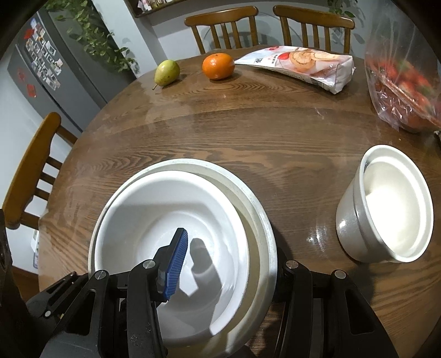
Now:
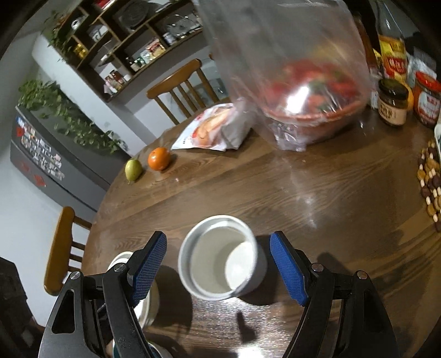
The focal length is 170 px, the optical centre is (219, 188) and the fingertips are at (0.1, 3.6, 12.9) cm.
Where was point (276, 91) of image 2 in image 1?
[395, 71]
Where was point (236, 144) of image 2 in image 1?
[338, 88]
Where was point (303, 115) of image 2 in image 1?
[418, 105]
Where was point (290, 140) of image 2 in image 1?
[396, 116]
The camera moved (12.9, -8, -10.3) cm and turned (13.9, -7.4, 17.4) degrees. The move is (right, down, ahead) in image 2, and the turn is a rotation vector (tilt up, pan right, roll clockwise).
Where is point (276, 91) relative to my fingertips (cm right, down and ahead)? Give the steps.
Match in image 1: (395, 71)
Lens distortion: too large to triangulate
Estimated depth ≈ 19.8 cm
Right of the camera ≈ 7.9 cm
Down from the camera ≈ -13.4 cm
From the fingertips = (right, down, depth) - fingertips = (7.9, -13.4, 19.8) - (0.1, 3.6, 12.9) = (7.8, -17.0, 6.9) cm
Between the fingers? no
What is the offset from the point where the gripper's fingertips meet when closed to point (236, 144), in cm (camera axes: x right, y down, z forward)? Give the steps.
Match in image 1: (338, 88)
Lens distortion: too large to triangulate
Estimated depth ≈ 29.7 cm
Right of the camera ≈ 3.1 cm
Down from the camera ≈ -7.9 cm
From the fingertips = (right, down, depth) - fingertips = (3.1, -7.9, 29.7) - (0.1, 3.6, 12.9) = (3.0, -11.5, 16.8) cm
Between the fingers? no
